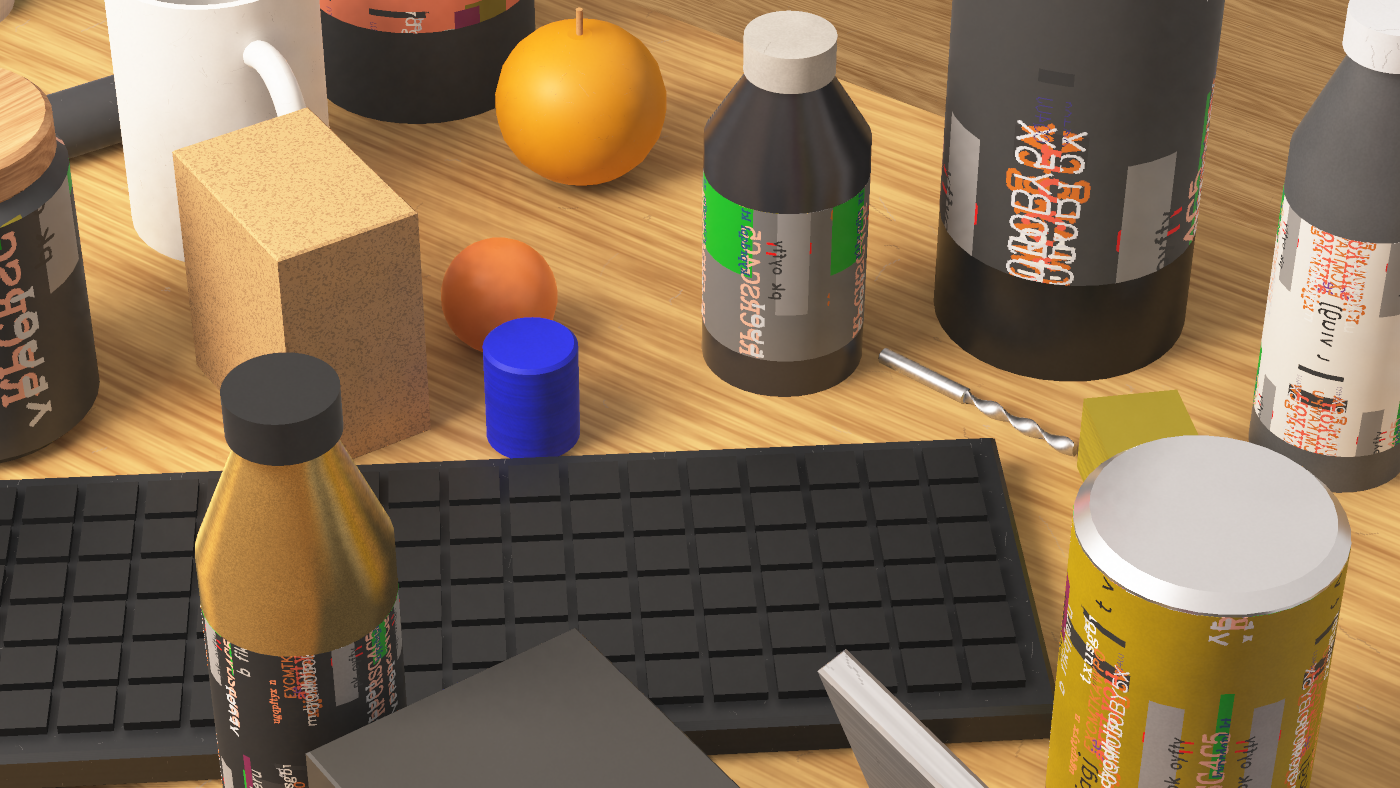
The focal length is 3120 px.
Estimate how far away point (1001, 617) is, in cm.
93.9
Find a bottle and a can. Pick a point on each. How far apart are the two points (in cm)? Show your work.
Bottle: pixel (294, 578), depth ~ 79.0 cm
Can: pixel (1197, 619), depth ~ 80.9 cm
Gap across the image ~ 23.2 cm
Depth gap = 80.9 - 79.0 = 1.9 cm
Distance = sqrt(gap across the image**2 + depth gap**2) = sqrt(23.2**2 + 1.9**2) = 23.3 cm
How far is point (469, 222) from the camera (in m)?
1.135
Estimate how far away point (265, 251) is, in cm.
96.8
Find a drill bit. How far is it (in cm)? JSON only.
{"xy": [969, 398], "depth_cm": 104.6}
